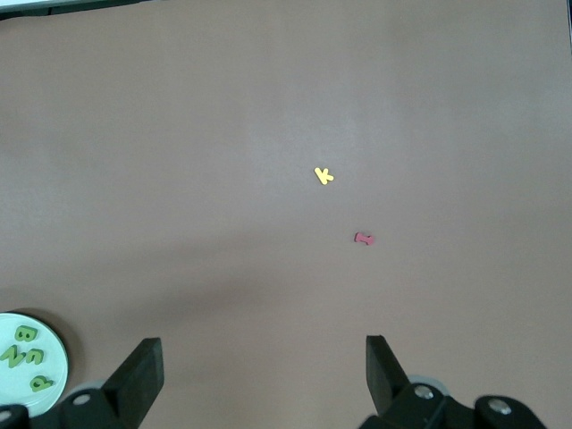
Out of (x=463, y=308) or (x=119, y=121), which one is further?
(x=463, y=308)

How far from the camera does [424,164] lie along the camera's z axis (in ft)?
2.095

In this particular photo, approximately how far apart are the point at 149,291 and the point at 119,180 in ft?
0.679

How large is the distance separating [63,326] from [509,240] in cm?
84.9

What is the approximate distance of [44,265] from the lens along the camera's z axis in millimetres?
609

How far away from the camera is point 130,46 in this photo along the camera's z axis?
1.940ft

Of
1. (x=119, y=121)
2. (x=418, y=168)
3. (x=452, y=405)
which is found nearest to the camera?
(x=452, y=405)

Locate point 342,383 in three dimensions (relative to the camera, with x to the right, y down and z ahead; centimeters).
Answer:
(10.6, 32.3, 66.2)

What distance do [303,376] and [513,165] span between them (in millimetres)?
565

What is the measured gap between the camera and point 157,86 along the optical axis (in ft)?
1.965

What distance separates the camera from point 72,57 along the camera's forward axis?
0.587 m

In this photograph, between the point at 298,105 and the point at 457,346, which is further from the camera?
the point at 457,346

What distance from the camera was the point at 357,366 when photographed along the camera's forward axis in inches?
26.04

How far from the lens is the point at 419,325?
0.663m

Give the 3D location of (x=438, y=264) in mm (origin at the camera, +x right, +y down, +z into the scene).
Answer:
(287, 93, 655)

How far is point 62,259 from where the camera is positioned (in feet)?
2.003

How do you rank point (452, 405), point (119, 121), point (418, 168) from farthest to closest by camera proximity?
1. point (418, 168)
2. point (119, 121)
3. point (452, 405)

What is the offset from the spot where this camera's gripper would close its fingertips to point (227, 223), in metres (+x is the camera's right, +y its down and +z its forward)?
(-0.098, -0.046, 0.460)

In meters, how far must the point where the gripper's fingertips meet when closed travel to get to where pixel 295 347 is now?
0.522

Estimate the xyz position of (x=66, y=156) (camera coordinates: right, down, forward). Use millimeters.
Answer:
(-386, -103, 598)

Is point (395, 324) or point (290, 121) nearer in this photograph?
point (290, 121)

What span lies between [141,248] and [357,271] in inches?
15.54

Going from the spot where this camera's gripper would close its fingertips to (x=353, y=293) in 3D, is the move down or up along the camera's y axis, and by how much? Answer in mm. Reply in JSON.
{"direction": "down", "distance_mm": 86}

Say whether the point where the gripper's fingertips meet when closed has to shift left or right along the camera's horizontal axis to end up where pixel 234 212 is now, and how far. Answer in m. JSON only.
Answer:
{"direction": "left", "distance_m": 0.085}

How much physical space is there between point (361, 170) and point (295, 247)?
185 millimetres

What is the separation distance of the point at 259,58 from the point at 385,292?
0.485 m

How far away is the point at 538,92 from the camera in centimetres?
64.2
